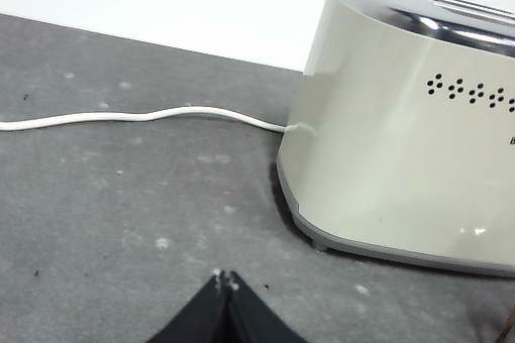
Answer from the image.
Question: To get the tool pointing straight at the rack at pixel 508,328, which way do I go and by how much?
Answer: 18.9 cm to the right and 12.1 cm down

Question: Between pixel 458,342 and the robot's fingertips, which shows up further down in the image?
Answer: pixel 458,342

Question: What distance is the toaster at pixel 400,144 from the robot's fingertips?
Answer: 20.8 cm

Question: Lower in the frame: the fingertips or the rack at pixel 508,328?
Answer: the rack at pixel 508,328

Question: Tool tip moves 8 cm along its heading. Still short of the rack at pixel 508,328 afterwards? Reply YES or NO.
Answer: YES

